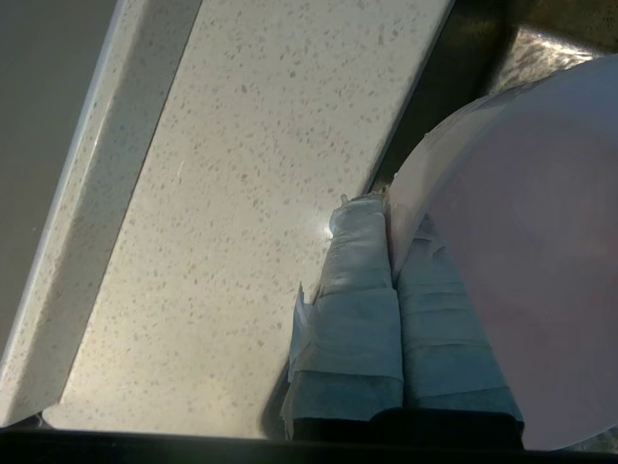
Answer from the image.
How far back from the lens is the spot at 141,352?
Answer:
approx. 12.3 inches
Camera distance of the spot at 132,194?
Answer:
approx. 12.0 inches
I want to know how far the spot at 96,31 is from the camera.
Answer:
approx. 9.8 inches
